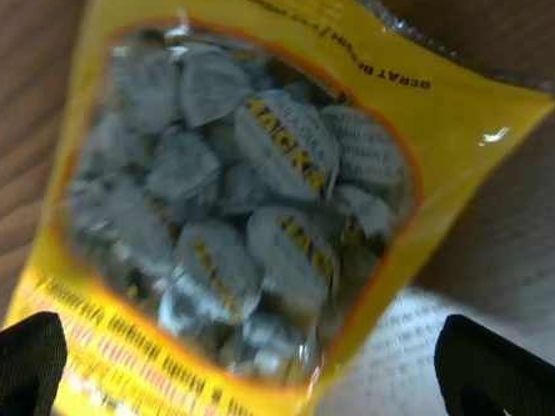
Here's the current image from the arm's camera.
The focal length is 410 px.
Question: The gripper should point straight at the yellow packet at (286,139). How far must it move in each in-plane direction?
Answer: right by 9 mm, then up by 44 mm

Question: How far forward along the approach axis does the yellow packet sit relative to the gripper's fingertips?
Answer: ~12 mm

